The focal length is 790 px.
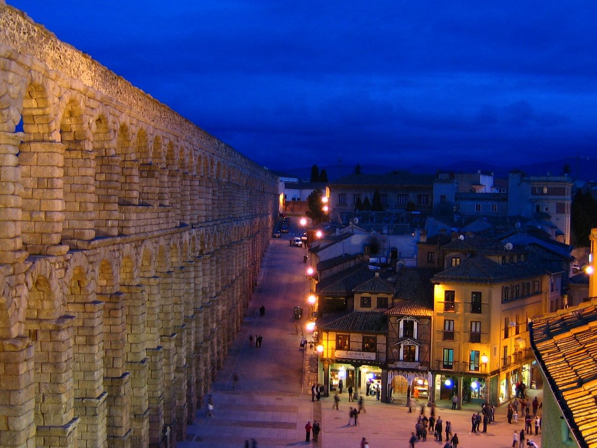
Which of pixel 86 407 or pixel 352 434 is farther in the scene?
pixel 352 434

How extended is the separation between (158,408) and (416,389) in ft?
72.3

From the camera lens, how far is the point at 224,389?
51.5 m

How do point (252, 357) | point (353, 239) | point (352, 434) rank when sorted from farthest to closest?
point (353, 239) > point (252, 357) > point (352, 434)

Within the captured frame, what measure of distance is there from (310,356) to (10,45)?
43205mm

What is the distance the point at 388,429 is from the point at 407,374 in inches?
283

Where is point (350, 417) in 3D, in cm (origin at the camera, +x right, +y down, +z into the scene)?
(310, 1158, 4696)

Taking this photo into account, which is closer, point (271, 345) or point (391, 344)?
point (391, 344)

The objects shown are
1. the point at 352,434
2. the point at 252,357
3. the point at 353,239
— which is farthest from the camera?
the point at 353,239

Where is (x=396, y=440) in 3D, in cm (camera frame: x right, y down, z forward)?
(538, 1185, 4286)

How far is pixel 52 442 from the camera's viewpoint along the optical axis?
2196cm

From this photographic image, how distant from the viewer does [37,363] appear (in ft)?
71.0

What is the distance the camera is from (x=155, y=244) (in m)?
34.1

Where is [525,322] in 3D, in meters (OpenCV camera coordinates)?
(15.74, 6.83, 54.73)

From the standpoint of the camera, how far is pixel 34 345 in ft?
69.7

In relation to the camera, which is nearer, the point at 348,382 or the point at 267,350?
the point at 348,382

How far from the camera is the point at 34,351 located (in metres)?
20.6

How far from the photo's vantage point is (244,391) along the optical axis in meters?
51.3

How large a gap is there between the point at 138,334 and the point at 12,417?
40.1ft

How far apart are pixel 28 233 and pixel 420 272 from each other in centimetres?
3968

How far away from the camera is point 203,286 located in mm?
48577

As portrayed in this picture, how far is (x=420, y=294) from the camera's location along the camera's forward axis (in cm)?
5407

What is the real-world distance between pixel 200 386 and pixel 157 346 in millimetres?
13285
